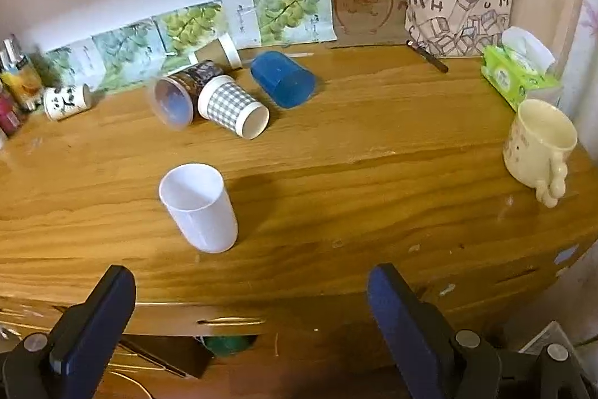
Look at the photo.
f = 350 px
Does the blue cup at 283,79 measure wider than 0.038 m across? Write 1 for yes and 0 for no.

1

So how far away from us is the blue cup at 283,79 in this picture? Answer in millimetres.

484 mm

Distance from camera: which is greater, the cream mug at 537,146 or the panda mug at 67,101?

The panda mug

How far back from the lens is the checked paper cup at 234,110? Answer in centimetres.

45.7 cm

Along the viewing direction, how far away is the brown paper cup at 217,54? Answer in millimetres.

579 mm

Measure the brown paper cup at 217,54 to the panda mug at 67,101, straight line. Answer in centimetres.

31.1 cm

